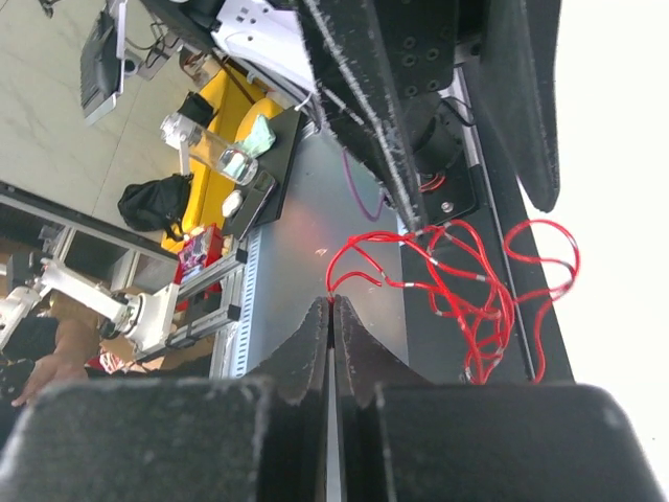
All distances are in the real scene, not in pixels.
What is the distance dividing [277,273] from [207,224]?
1715 mm

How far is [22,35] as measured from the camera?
2311mm

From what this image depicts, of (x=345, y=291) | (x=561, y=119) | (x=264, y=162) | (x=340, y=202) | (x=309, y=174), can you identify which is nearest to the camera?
(x=561, y=119)

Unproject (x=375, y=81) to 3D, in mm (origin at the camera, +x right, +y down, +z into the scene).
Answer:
(13, -56, 129)

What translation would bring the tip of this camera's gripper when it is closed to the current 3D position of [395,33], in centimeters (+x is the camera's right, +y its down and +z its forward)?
(2.6, -10.8, 1.5)

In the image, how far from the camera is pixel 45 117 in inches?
90.29

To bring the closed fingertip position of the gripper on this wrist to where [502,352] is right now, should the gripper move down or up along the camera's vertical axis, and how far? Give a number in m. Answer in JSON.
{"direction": "down", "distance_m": 0.076}

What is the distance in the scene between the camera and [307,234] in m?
0.721

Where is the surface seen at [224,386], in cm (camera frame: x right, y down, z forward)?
(-0.9, 1.1, 3.4)

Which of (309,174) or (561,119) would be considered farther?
(309,174)

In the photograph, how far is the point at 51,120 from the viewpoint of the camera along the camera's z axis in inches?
91.06

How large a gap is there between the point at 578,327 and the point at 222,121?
2676 mm

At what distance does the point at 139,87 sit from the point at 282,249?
260.5cm

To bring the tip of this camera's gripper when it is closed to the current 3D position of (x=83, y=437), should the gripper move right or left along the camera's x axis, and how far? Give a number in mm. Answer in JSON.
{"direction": "left", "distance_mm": 18}

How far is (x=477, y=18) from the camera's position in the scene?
178 mm

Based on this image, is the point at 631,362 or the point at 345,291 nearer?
the point at 631,362

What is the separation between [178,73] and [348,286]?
117.91 inches

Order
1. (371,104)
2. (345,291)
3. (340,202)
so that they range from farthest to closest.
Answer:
1. (340,202)
2. (345,291)
3. (371,104)

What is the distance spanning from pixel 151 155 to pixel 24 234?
34.37 inches

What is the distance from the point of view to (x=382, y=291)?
0.543m

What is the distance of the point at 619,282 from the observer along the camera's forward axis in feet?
1.147

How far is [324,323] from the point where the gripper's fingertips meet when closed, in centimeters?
3.6

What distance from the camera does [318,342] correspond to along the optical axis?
9.8 centimetres

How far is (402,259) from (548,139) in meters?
0.408

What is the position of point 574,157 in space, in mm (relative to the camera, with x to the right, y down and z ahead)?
(248, -103, 420)

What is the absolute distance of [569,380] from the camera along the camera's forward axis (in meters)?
0.350

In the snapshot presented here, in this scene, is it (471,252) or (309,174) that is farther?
(309,174)
